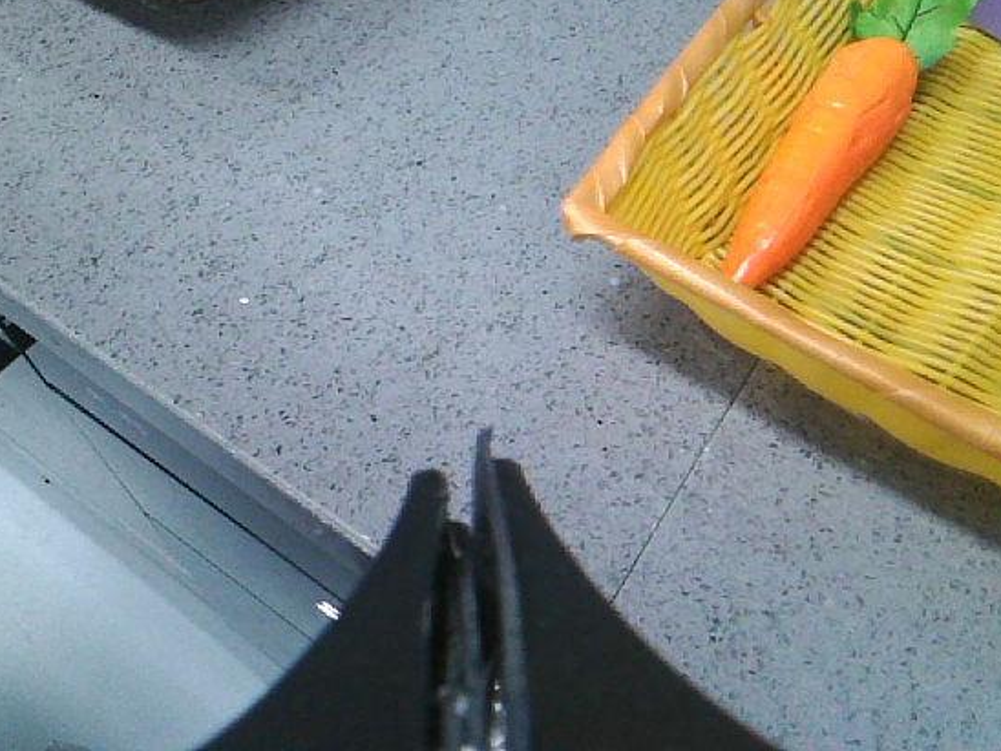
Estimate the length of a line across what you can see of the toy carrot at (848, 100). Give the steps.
True size ≈ 3.7 cm
Opposite edges: (816, 80), (897, 130)
Apparent size = √((897 − 816)² + (130 − 80)²) = 95 px
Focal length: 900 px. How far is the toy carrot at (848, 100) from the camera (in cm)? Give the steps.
Distance from the camera = focal length × true size / apparent size = 900 × 3.7 / 95 = 35.1 cm
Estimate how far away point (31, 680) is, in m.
1.109
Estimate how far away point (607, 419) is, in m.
0.322
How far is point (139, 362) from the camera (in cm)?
34.0
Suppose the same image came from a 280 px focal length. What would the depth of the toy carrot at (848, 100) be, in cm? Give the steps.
Distance from the camera = focal length × true size / apparent size = 280 × 3.7 / 95 = 10.9 cm
